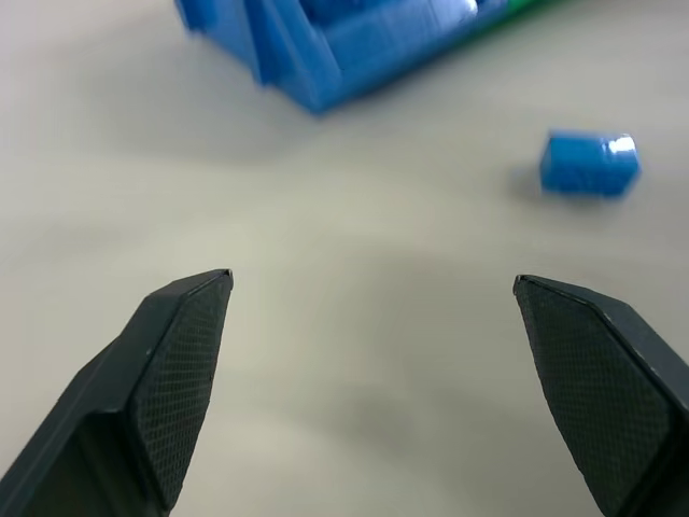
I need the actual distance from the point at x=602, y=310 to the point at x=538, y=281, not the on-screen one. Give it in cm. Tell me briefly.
The point at x=538, y=281 lies at a distance from the point at x=602, y=310 of about 2.2 cm.
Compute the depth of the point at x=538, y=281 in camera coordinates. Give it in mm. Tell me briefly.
Along the camera's viewing axis, the point at x=538, y=281 is 92 mm out.
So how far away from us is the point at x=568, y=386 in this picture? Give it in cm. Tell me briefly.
The estimated depth of the point at x=568, y=386 from the camera is 7.8 cm.
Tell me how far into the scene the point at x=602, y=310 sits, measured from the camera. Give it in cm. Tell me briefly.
The z-distance from the camera to the point at x=602, y=310 is 7.1 cm.
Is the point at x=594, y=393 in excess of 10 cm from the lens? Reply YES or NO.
NO
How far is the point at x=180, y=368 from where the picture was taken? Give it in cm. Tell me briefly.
The point at x=180, y=368 has a depth from the camera of 7.0 cm.
